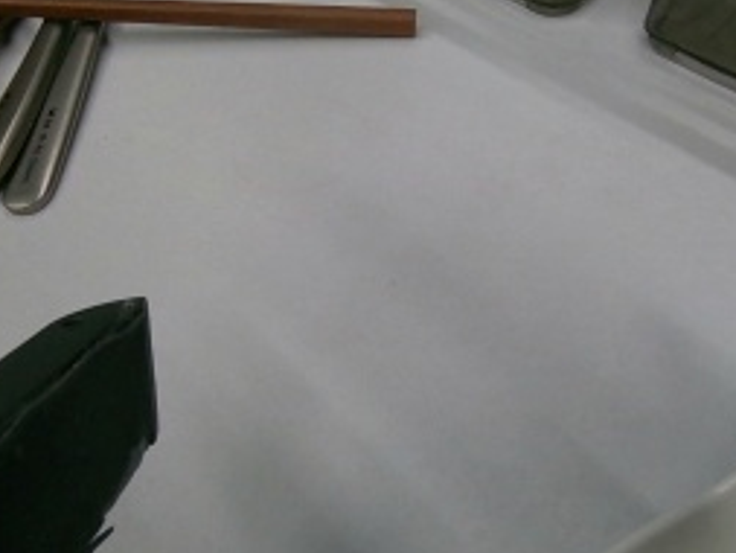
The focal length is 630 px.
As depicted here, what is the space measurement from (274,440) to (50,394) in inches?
2.72

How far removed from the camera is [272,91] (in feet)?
0.635

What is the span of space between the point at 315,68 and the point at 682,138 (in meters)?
0.109

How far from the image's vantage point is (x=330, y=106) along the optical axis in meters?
0.187

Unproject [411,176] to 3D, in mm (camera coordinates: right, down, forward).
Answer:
(12, -26, 167)

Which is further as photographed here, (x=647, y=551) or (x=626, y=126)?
(x=626, y=126)

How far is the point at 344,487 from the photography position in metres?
0.121

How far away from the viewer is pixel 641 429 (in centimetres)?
12.1

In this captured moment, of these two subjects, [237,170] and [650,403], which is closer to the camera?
[650,403]

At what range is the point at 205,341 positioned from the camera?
14.4 centimetres

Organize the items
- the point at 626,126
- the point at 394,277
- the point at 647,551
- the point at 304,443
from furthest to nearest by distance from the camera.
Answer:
1. the point at 626,126
2. the point at 394,277
3. the point at 304,443
4. the point at 647,551

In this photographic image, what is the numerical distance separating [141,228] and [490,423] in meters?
0.101

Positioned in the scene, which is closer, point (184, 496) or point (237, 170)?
point (184, 496)

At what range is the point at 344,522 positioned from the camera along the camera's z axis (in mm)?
117

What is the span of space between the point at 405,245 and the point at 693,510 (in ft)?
0.268

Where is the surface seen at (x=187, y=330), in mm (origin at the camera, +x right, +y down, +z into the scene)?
(-41, 12, 146)

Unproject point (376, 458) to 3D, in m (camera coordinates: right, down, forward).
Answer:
(0.002, 0.035, 0.124)

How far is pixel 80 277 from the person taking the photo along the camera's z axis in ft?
0.518

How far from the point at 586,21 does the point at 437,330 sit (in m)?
0.124

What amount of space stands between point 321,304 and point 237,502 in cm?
4.7

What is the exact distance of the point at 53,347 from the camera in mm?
72

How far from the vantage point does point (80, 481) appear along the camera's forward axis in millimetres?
69

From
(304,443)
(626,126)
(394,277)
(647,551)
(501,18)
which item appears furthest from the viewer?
(501,18)
